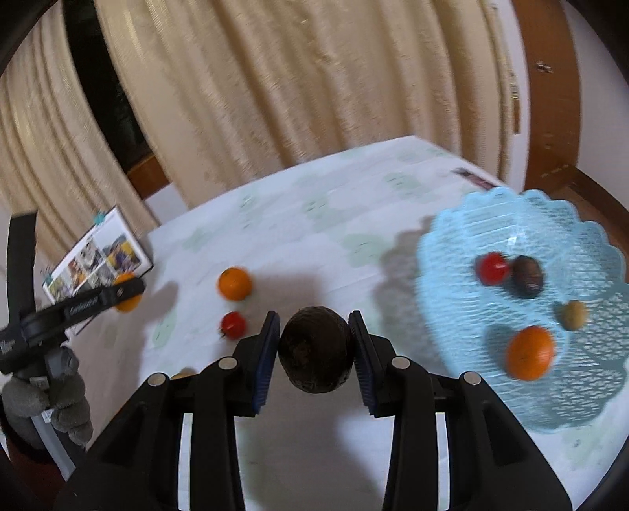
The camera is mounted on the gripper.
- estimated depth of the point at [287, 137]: 55.1 cm
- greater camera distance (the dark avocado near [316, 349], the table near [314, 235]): the table
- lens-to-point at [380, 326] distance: 18.7 cm
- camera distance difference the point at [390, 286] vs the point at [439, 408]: 15.0 cm
